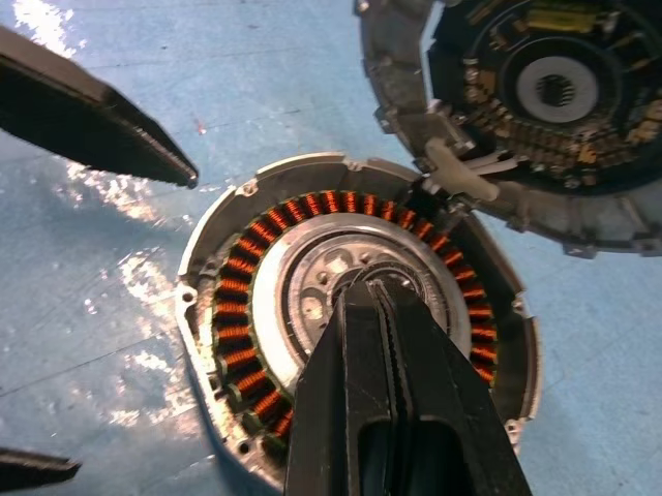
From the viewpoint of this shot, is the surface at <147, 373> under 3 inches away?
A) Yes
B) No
B
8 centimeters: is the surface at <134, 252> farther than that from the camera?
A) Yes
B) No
A
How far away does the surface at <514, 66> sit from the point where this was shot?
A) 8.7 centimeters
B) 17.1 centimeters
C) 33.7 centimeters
A
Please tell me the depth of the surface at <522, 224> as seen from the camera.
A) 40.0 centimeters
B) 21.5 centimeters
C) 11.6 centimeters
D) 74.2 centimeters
C
